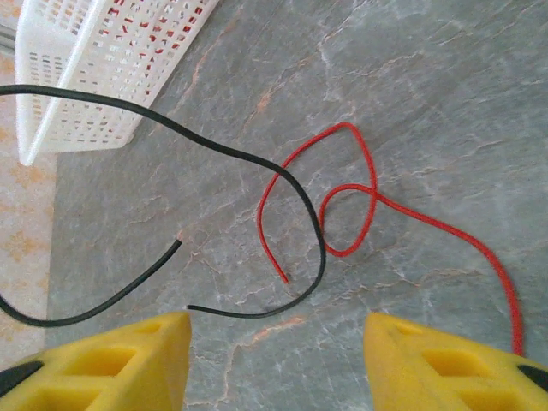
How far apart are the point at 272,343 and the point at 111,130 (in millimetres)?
299

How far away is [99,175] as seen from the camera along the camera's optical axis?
0.481 metres

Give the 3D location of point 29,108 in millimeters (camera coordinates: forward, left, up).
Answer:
(399, 299, 114)

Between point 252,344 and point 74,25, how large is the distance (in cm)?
49.9

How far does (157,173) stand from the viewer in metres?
0.372

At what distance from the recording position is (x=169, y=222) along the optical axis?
1.128 ft

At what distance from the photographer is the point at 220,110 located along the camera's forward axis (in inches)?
12.08

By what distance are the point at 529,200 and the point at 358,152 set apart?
0.301 feet

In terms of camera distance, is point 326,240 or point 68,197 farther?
point 68,197

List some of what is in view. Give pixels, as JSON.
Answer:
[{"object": "black cable", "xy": [249, 157]}, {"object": "looped red cable", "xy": [374, 193]}]

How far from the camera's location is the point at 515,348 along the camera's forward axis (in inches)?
5.65

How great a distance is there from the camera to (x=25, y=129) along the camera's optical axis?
0.380 metres

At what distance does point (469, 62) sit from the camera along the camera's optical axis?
17.1cm

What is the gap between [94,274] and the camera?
45.9 centimetres

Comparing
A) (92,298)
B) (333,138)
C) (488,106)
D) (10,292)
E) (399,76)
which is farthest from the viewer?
(10,292)

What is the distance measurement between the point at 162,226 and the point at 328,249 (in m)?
0.209

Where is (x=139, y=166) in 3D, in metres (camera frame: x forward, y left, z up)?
(0.402, 0.167, 0.044)

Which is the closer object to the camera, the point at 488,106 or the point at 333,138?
the point at 488,106
